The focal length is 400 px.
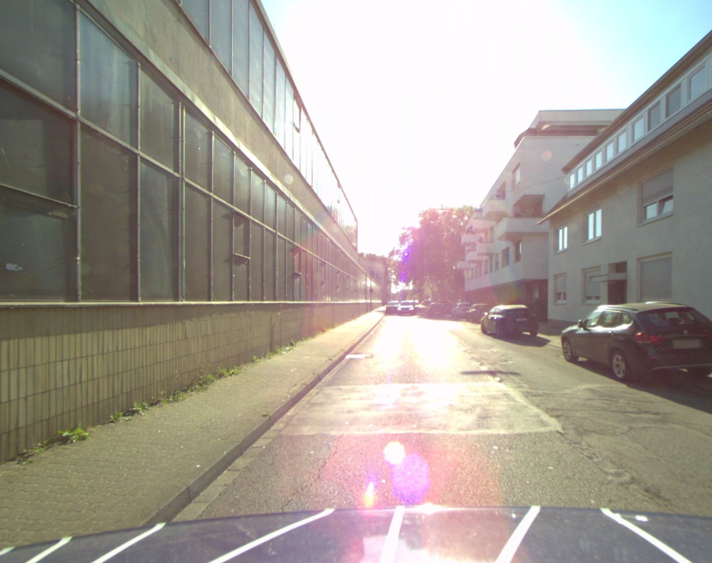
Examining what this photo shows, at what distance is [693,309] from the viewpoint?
32.7 ft

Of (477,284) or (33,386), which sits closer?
(33,386)

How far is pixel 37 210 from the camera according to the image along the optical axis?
425 cm

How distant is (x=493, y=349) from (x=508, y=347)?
1.19m

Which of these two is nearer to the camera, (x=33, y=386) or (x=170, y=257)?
(x=33, y=386)

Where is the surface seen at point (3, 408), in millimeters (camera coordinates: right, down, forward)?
(-2884, 1069, 3633)

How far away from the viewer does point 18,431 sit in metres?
3.75

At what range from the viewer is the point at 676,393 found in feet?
24.9

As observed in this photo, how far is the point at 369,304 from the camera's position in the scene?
48519mm

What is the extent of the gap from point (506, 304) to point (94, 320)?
129 feet

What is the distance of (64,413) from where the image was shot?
13.9ft

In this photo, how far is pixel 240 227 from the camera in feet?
30.2

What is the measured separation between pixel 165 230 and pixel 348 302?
22107 mm

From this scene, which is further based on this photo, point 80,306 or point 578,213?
point 578,213

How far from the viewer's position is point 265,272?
10.6 m

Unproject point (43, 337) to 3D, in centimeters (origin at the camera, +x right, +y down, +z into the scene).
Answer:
(-285, 54, 405)

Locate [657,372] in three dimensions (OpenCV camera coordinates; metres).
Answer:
(5.65, 1.69, 6.73)

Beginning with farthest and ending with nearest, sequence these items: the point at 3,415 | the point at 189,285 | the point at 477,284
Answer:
the point at 477,284 → the point at 189,285 → the point at 3,415

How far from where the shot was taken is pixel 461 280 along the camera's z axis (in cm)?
6560

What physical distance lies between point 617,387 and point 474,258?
1521 inches

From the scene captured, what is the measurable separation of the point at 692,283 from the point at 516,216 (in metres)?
21.6

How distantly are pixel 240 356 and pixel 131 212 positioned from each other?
3922 millimetres

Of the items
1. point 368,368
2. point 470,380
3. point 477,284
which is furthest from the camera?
point 477,284
